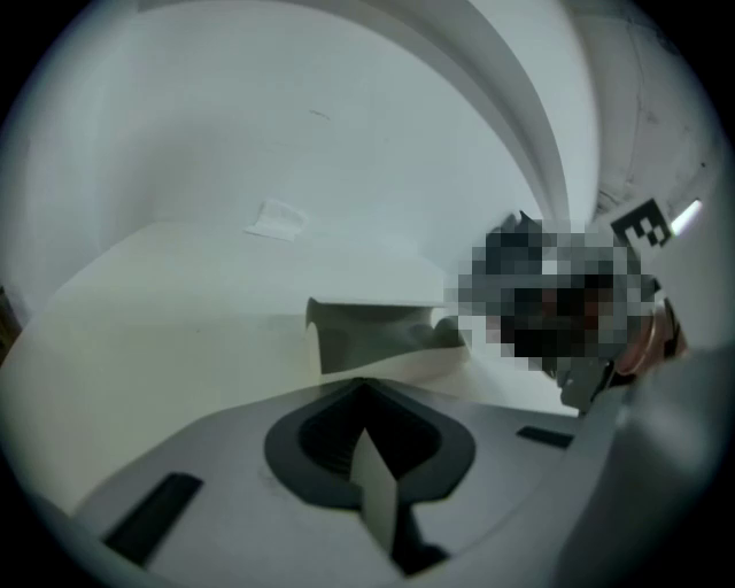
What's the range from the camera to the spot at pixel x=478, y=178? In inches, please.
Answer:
20.4 inches.
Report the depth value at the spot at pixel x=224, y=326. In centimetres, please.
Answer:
12.7 centimetres.
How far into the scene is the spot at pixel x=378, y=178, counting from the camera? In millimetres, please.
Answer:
405 millimetres.
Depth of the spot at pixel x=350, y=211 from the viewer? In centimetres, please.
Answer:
43.2 centimetres.
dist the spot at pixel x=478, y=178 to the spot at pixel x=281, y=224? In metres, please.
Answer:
0.695 metres.
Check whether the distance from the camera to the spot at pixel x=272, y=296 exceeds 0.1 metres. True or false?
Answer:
True.
